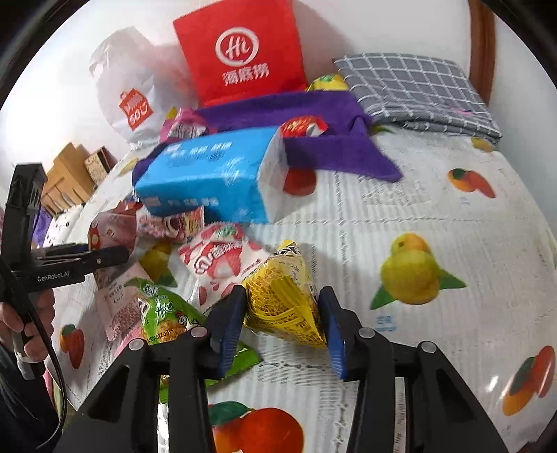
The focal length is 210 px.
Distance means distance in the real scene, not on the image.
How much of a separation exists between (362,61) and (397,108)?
178mm

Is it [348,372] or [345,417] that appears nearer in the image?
[348,372]

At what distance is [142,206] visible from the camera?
0.266 meters

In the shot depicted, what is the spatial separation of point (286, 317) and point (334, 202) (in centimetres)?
13.4

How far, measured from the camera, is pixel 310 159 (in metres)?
0.229

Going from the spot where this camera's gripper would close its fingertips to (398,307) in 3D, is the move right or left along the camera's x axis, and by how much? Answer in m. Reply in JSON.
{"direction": "right", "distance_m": 0.080}

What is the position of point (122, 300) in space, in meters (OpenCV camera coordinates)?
(-0.146, 0.058, 0.149)

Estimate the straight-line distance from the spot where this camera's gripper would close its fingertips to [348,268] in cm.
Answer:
5.8

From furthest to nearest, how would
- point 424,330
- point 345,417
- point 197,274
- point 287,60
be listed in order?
point 287,60 → point 197,274 → point 424,330 → point 345,417

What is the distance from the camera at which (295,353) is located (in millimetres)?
125

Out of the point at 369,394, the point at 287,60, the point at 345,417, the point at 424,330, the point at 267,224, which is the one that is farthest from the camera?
the point at 287,60

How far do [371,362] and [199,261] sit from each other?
0.142 m

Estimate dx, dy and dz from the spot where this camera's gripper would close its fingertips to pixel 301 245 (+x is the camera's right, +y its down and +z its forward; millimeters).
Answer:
(14, -29, 48)

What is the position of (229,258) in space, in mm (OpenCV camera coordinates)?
(-41, 17, 162)

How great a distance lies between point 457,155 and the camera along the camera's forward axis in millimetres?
219

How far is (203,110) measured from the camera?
386 millimetres

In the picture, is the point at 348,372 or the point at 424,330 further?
the point at 424,330

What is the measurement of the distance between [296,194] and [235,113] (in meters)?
0.287

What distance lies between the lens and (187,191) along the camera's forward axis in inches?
7.25

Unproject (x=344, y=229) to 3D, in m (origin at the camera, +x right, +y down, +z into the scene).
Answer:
(0.053, -0.006, 0.180)

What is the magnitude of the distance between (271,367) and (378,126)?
337mm

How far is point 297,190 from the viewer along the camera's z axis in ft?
0.718

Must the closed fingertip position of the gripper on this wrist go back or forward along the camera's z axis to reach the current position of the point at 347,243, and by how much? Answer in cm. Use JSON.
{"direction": "forward", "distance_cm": 4.1}

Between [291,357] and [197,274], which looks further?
[197,274]

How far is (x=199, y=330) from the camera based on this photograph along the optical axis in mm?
75

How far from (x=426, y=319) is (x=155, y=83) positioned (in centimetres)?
56.1

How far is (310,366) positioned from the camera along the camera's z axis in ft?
0.389
